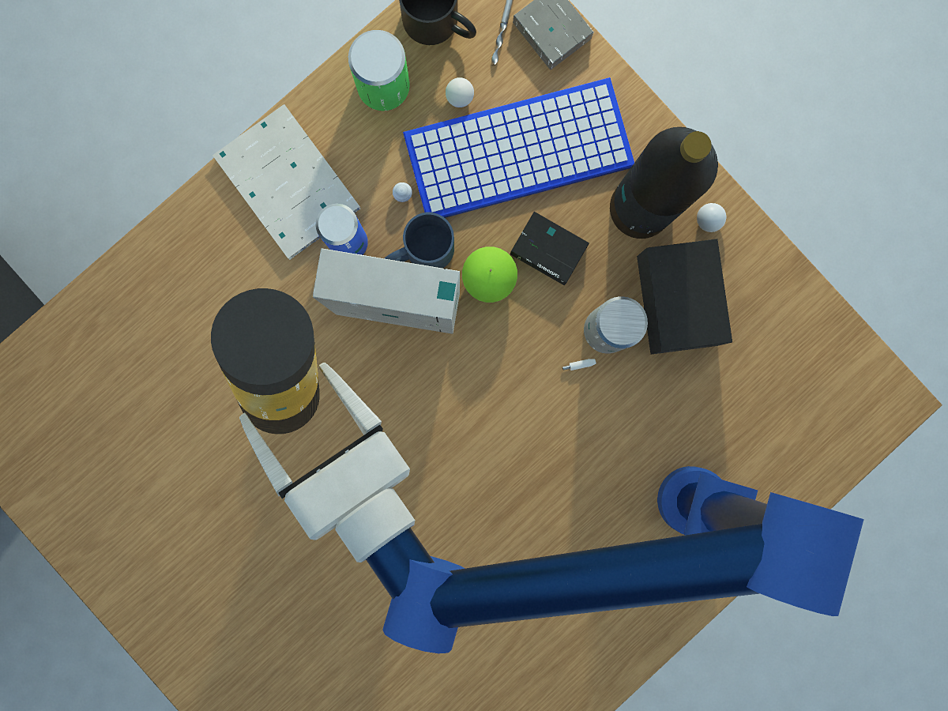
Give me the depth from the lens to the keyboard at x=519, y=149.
Maybe 4.2 feet.
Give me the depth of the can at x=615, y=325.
Maybe 3.8 feet.
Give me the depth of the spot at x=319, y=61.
Maybe 7.3 feet.
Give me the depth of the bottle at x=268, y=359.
Maybe 2.6 feet.
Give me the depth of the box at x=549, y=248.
Maybe 4.1 feet.
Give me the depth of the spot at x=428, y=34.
Maybe 4.2 feet.
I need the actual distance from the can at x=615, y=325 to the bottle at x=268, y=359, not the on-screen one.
Roughly 1.7 feet.
